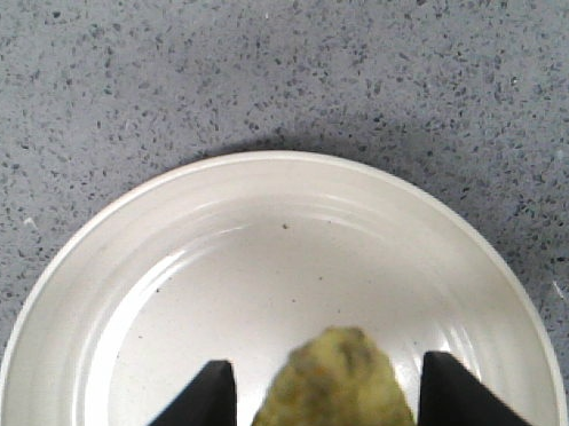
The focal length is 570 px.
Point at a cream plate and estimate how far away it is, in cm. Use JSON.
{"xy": [229, 258], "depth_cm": 22.5}
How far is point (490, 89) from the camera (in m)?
0.228
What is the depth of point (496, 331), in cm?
20.8
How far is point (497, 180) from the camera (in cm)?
22.9
